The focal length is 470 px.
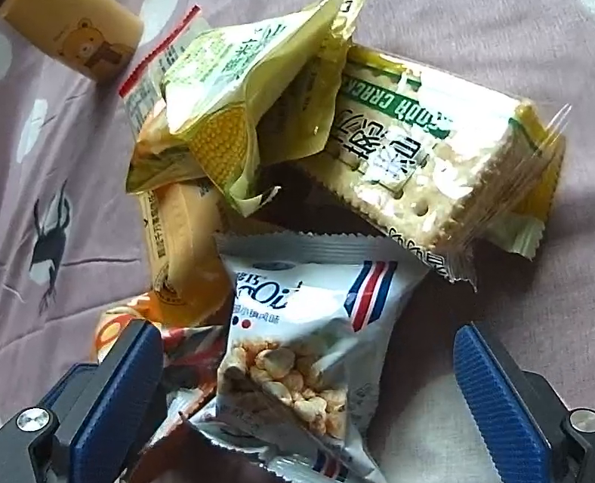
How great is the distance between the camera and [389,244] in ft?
0.45

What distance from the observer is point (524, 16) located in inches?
5.69

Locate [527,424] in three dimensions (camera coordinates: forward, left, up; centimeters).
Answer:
(7.4, -4.2, -3.5)

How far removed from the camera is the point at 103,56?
12.82 inches

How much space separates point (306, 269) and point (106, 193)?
19.9 cm

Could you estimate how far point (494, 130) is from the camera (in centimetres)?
11.7

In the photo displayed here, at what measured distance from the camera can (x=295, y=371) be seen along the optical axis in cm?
13.0

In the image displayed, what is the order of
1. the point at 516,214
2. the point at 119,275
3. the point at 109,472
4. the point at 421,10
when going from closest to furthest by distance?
the point at 109,472
the point at 516,214
the point at 421,10
the point at 119,275

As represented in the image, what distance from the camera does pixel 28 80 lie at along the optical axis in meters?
0.47

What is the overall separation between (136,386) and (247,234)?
0.08m

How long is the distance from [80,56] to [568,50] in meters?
0.34

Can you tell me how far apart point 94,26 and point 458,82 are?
0.970 feet

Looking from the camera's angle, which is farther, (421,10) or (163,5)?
(163,5)

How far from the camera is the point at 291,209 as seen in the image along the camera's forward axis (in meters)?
0.19

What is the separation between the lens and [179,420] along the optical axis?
15.4 cm

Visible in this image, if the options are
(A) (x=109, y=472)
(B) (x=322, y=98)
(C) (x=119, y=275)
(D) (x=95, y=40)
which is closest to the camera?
(A) (x=109, y=472)

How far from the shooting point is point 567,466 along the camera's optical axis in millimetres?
66

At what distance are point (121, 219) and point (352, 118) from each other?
178 mm

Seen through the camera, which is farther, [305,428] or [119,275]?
[119,275]

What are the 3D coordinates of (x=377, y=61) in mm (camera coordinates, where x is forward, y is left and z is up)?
(154, -28, 63)

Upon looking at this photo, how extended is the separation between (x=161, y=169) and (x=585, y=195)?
144 mm

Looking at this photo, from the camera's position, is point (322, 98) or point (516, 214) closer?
point (516, 214)

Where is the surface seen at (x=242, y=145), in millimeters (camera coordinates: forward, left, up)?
(135, 17, 28)
